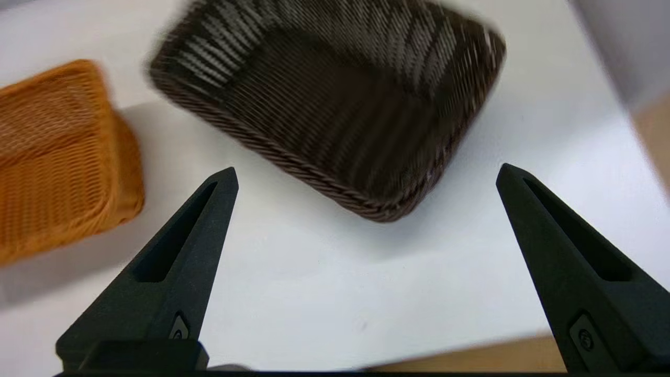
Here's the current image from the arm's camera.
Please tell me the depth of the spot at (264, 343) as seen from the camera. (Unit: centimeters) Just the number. 32.9
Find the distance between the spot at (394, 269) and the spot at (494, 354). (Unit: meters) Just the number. 0.111
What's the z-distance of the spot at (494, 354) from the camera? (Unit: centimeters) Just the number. 29.3
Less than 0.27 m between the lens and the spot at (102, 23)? no
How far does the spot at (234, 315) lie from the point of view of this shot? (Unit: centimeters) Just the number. 34.1
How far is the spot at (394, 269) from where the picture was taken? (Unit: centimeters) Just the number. 32.7
